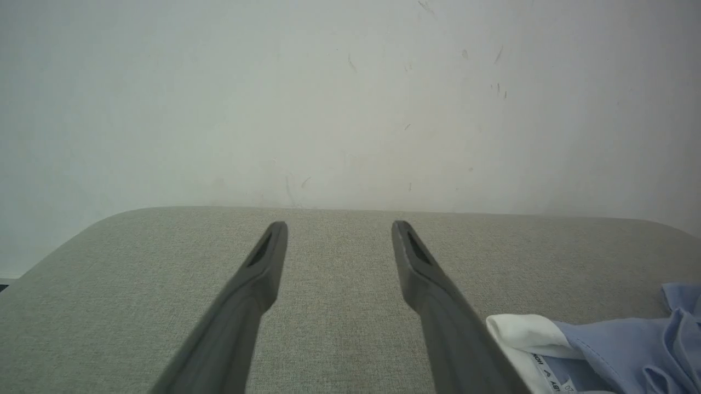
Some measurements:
**Question:** Distance from the surface at (467,143) to the surface at (601,175)? Round it.
**Answer:** 33 centimeters

**Question:** Would you say the surface at (195,102) lies more than 65 centimeters from where the camera is? Answer yes or no.
**Answer:** no

**Question:** Determine whether the surface at (227,209) is positioned farther from the camera than the surface at (453,238). Answer yes or no.
**Answer:** yes

**Question:** What's farther from the viewpoint: the surface at (331,313) or the surface at (296,250)?
**Answer:** the surface at (296,250)

**Question:** What's the z-distance of the surface at (467,143) from the camera? Round it.
**Answer:** 54 centimeters

